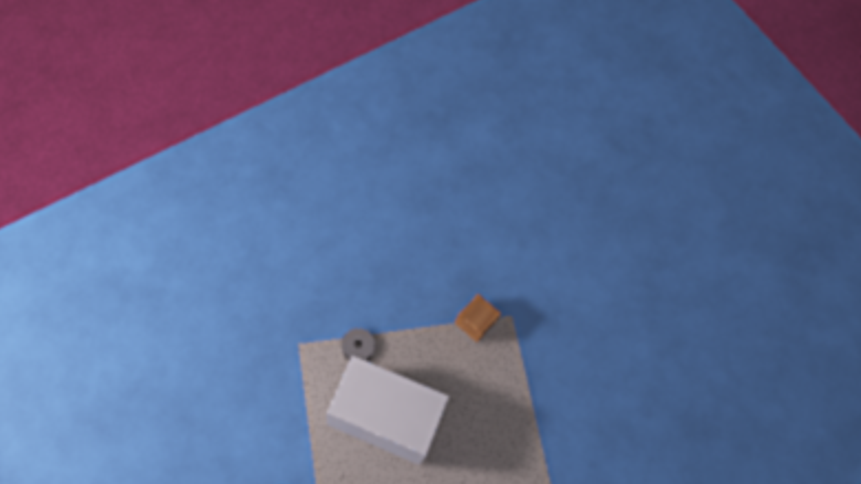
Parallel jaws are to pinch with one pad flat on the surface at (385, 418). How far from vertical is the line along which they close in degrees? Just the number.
0
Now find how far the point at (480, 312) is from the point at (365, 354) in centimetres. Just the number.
14
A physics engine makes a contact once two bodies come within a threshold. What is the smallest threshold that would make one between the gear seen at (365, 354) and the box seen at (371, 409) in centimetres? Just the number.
1
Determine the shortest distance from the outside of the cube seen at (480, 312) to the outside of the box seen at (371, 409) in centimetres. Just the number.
9
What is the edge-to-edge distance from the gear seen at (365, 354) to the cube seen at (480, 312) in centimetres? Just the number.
10
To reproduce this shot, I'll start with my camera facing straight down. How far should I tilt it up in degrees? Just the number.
24
